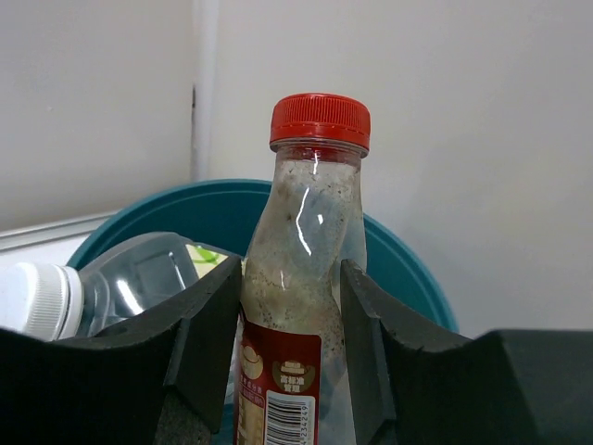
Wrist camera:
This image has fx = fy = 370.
Query: Which is farther from the spot the photo was taken from, the bin at (408, 269) or the bottle at (306, 269)? Reply in plain English.
Result: Probably the bin.
Query: What's the as-the-crow-flies distance from the bin at (408, 269) to the bottle at (306, 269)? Reply in plain English.
Result: About 17.9 cm.
Query: In the actual world, pixel (210, 232) is how far from pixel (216, 85)? Reply in plain English.
Result: Best guess: 38.4 cm.
Query: Given pixel (271, 43) and pixel (264, 388), return the one farther from the camera. Reply in plain English.
Result: The farther one is pixel (271, 43).
Query: Find the depth of pixel (324, 300). Reply in plain English.
Result: 12.7 cm or so.
Query: Pixel (216, 85) vs pixel (187, 328): how much deeper into the scene is the first? Reply in plain English.
Result: Pixel (216, 85) is farther by 53.1 cm.
